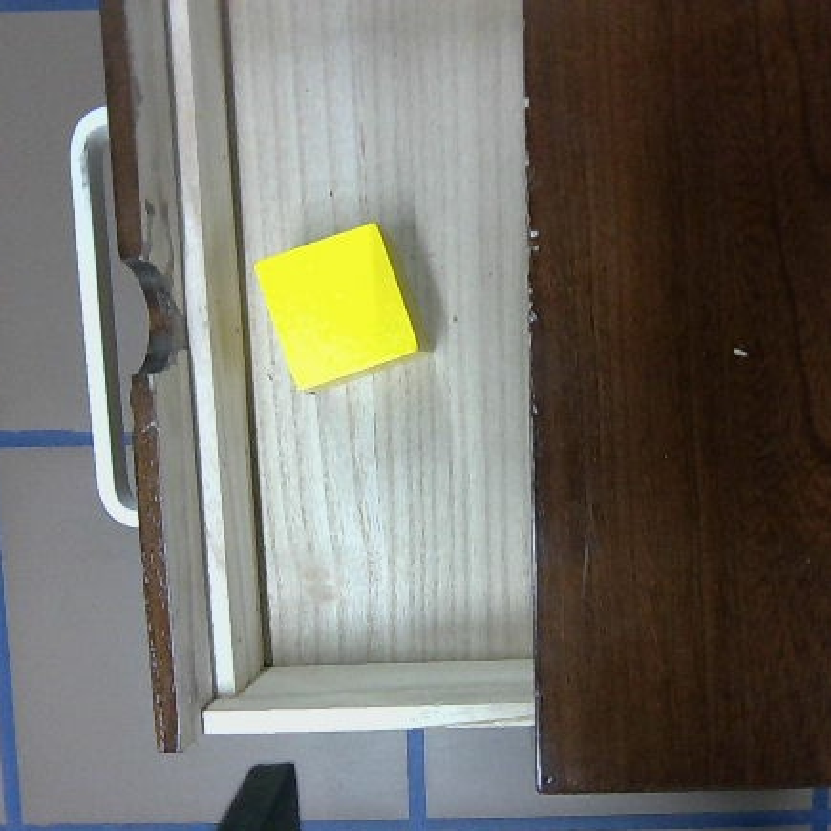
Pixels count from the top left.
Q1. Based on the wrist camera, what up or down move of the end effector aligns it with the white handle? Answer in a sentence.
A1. Jog 3.8 cm up.

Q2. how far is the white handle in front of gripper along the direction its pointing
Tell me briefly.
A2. 32.3 cm ahead.

